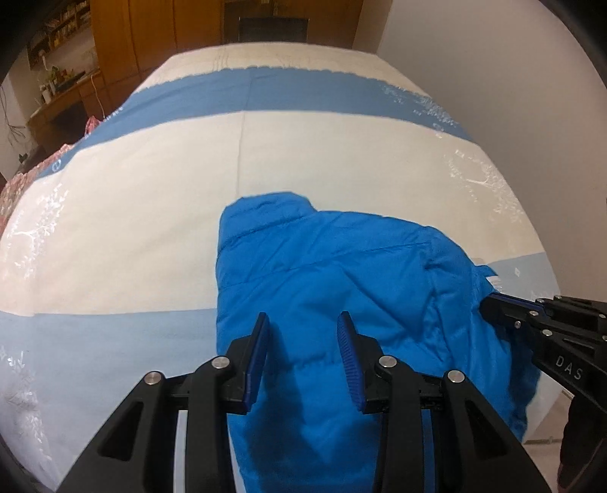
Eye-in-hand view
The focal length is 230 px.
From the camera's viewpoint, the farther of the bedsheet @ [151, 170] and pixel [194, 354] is the bedsheet @ [151, 170].
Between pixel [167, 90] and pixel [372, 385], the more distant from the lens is pixel [167, 90].
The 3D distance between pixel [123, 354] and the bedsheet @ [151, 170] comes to 25 centimetres.
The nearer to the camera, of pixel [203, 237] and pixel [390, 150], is pixel [203, 237].
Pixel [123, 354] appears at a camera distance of 17 centimetres.
